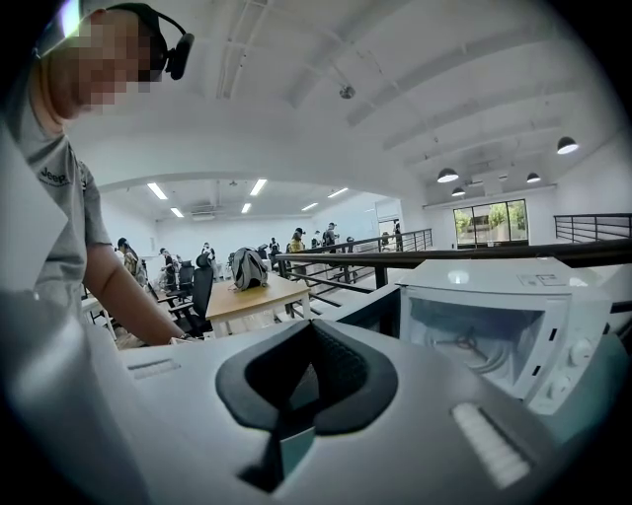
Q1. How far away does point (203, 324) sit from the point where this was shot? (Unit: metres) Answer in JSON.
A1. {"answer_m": 1.281}

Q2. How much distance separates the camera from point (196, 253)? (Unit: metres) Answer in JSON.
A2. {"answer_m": 3.918}

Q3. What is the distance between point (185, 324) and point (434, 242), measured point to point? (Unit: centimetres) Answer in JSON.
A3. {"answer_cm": 742.2}

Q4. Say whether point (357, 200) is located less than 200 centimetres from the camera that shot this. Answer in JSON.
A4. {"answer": false}

